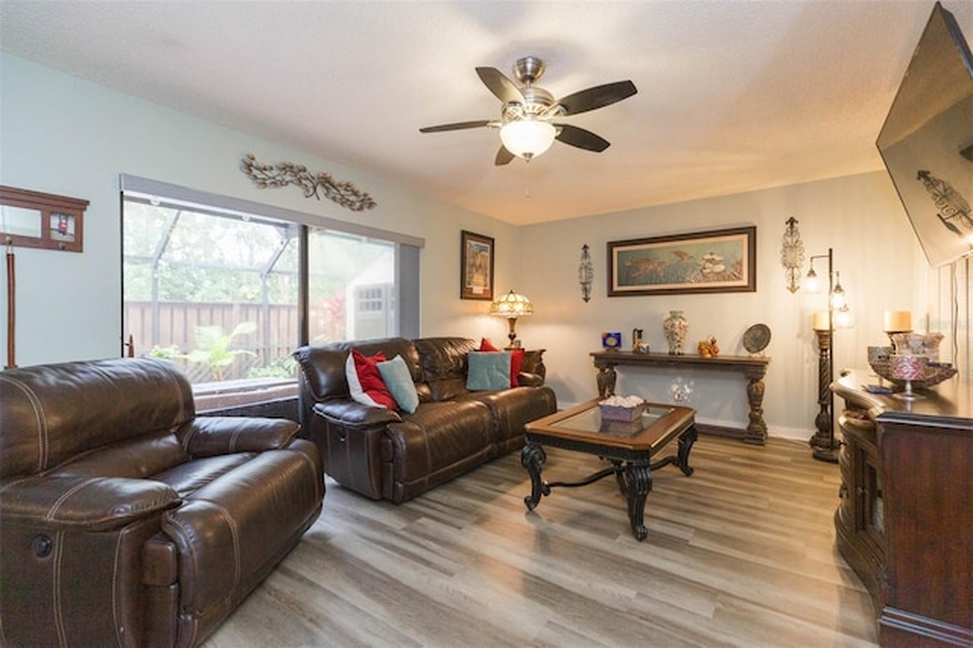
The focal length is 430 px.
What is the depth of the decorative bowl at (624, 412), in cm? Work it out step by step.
Edge pixels: (599, 408), (644, 408)
Physical size ≈ 29.5 cm
Apparent size = 644 − 599 = 45 px
Depth = focal length × physical size / apparent size = 430 × 29.5 / 45 = 281.9 cm
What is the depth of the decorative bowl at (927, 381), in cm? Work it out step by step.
Edge pixels: (870, 366), (957, 372)
Physical size ≈ 38.4 cm
Apparent size = √((957 − 870)² + (372 − 366)²) = 87 px
Depth = focal length × physical size / apparent size = 430 × 38.4 / 87 = 189.8 cm
